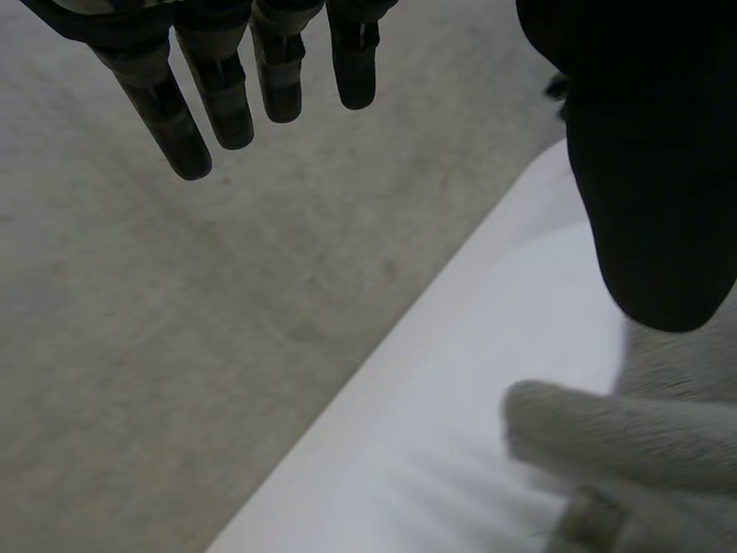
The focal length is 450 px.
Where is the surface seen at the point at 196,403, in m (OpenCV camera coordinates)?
(-0.243, 0.173, 0.631)

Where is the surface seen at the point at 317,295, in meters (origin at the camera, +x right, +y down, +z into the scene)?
(-0.083, 0.024, 0.718)

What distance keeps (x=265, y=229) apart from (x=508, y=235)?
1.221ft

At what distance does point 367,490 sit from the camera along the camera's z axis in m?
0.43

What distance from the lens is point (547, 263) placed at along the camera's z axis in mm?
519

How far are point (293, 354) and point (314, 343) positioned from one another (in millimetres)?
38

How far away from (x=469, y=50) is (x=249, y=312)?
0.67 meters

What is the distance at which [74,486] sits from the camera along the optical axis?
1.853 ft

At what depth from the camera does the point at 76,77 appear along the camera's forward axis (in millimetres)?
618

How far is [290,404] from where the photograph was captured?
683 millimetres

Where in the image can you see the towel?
(628, 455)

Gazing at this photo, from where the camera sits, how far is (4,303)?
0.56 meters

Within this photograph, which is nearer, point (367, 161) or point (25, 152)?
point (25, 152)

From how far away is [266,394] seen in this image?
67.1 cm

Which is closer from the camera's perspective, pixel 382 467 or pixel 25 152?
pixel 382 467

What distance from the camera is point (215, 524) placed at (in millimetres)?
623

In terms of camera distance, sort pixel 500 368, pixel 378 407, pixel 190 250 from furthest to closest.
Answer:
pixel 190 250 → pixel 378 407 → pixel 500 368

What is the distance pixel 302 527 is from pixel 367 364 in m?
0.28
